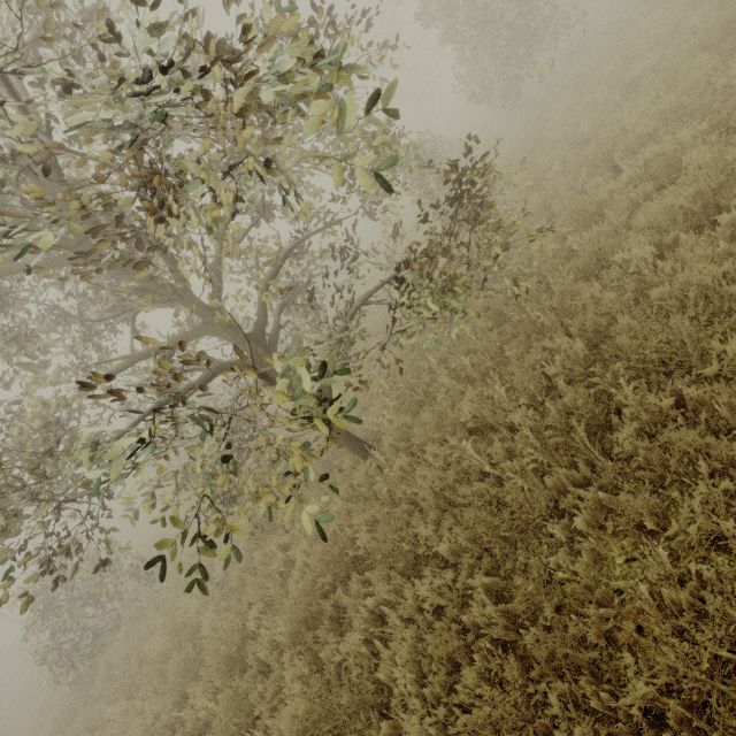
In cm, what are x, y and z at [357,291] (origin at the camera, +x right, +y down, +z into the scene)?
(-50, -351, 1688)

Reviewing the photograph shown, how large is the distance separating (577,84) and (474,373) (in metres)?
10.2

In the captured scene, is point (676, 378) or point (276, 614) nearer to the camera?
point (676, 378)

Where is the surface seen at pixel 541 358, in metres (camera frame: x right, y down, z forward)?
(2.38, -0.13, 5.07)

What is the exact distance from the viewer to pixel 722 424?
10.3 ft

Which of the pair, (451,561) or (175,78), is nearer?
(175,78)

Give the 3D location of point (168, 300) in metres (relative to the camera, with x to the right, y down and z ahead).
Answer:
(-2.95, -1.00, 5.45)

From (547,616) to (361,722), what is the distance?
7.07 feet

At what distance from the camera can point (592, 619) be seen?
9.58 ft

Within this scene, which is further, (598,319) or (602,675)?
(598,319)

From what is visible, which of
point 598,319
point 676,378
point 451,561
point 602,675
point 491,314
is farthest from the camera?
point 491,314

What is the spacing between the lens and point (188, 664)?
6887mm

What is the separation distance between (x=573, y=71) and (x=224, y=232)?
13.3 metres

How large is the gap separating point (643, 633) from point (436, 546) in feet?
7.31

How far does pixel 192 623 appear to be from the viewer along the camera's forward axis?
25.0 ft

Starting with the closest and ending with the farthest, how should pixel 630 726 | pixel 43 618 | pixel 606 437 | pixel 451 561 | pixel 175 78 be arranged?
pixel 175 78, pixel 630 726, pixel 606 437, pixel 451 561, pixel 43 618

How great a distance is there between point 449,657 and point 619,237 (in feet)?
18.7

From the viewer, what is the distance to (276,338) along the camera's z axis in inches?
240

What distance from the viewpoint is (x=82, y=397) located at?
5.29 meters

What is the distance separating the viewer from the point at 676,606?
2682mm

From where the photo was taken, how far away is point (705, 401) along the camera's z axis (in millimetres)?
3287

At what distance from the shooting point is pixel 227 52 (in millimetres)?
2680

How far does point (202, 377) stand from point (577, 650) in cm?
465
